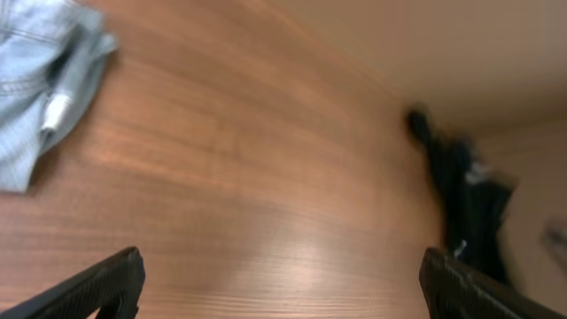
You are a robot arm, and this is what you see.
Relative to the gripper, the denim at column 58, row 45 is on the left.
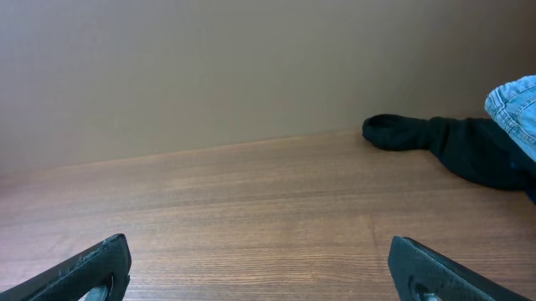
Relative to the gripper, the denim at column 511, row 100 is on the right.
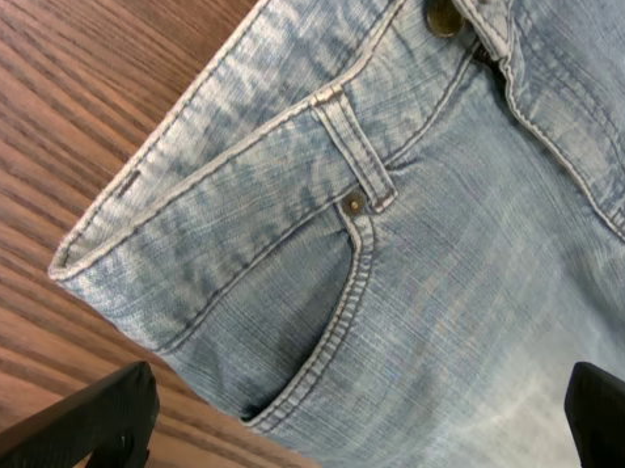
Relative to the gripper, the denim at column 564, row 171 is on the right.
